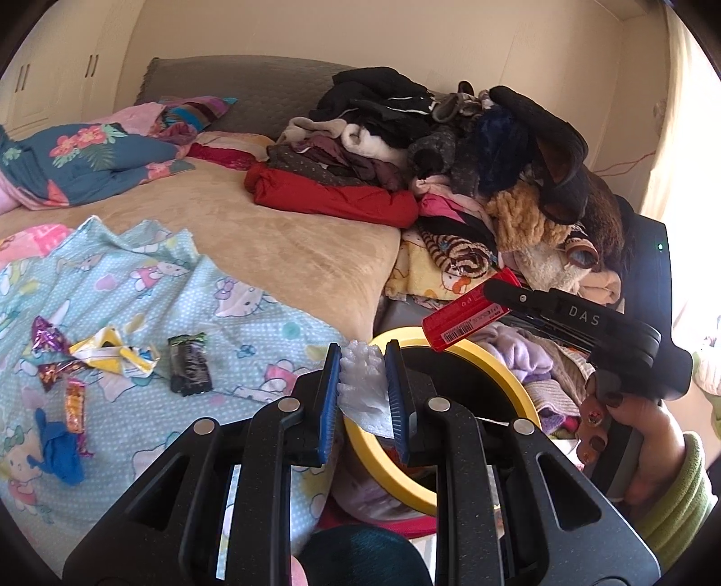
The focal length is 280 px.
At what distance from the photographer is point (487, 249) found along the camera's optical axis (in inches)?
31.21

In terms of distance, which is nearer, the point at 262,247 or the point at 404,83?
the point at 262,247

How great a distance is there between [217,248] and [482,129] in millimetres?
805

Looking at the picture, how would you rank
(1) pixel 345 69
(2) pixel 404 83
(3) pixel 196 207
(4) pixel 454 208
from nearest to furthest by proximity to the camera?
1. (3) pixel 196 207
2. (4) pixel 454 208
3. (2) pixel 404 83
4. (1) pixel 345 69

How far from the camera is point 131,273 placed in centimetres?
30.4

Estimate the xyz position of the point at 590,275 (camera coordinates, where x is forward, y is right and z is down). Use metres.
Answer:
(0.684, 0.763, -0.039)

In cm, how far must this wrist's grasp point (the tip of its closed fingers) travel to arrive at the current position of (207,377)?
19.6

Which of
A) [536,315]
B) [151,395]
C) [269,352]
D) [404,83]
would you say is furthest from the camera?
[404,83]

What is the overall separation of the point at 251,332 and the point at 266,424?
267mm

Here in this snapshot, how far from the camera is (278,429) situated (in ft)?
0.211

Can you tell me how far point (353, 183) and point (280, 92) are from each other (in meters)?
0.892

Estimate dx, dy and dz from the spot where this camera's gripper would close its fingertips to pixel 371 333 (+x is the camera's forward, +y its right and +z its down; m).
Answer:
(0.405, 0.021, 0.056)

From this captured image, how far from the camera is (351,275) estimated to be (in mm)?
534

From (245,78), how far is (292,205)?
1.166 m

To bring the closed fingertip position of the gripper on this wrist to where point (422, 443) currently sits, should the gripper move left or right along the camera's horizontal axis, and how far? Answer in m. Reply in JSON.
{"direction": "right", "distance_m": 0.017}

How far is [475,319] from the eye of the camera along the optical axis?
0.219 metres

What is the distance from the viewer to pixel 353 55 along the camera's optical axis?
47.31 inches

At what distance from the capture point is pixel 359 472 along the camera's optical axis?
0.936 ft

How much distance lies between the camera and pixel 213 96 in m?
1.189

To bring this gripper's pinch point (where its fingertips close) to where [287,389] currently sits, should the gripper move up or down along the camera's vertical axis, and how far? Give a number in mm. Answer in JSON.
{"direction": "down", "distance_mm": 74}

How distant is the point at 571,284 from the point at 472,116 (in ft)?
2.099

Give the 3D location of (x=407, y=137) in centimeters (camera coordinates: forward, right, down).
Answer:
(79.2, 15.2, -48.1)

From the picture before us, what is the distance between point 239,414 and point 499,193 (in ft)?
2.719

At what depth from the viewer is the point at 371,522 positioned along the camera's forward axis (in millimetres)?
342

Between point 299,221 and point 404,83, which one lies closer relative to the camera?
point 299,221

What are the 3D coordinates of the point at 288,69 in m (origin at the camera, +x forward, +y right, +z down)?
(1.145, -0.398, -1.203)

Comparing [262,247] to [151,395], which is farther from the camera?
[262,247]
